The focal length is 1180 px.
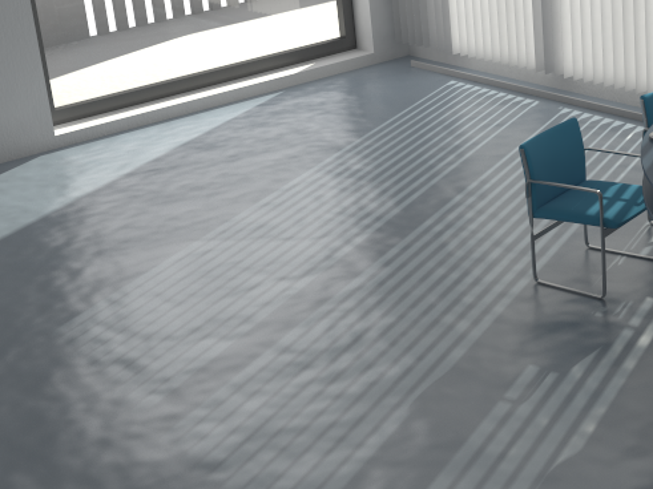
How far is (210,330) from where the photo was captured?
5774 mm

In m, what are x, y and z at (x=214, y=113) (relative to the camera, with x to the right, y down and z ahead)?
(-0.90, -1.06, 9.43)

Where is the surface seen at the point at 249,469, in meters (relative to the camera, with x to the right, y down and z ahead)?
(-0.30, 0.86, 4.61)

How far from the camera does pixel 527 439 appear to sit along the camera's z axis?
4.62m

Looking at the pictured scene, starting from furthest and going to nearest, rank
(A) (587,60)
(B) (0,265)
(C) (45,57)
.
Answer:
1. (C) (45,57)
2. (A) (587,60)
3. (B) (0,265)

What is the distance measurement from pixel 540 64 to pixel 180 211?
3.19 meters

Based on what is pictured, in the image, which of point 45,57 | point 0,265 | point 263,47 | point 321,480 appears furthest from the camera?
point 263,47

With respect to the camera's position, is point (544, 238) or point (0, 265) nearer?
point (544, 238)

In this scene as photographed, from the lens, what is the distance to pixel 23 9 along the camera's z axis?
854 centimetres

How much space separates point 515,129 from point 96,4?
346 centimetres

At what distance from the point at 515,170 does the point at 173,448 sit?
3422 mm

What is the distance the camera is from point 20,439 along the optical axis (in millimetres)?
4999

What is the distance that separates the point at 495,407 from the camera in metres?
4.85

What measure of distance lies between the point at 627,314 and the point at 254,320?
1.75m

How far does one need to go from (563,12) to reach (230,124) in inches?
104

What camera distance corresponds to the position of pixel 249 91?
976 centimetres

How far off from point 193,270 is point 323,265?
2.38 ft

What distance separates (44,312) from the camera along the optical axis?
616 centimetres

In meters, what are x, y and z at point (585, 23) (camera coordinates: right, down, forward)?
(1.85, -1.58, 8.37)

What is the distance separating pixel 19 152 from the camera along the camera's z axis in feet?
29.0

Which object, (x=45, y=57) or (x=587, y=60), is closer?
(x=587, y=60)

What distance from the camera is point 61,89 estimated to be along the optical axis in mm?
9224

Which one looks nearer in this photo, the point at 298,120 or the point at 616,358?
the point at 616,358
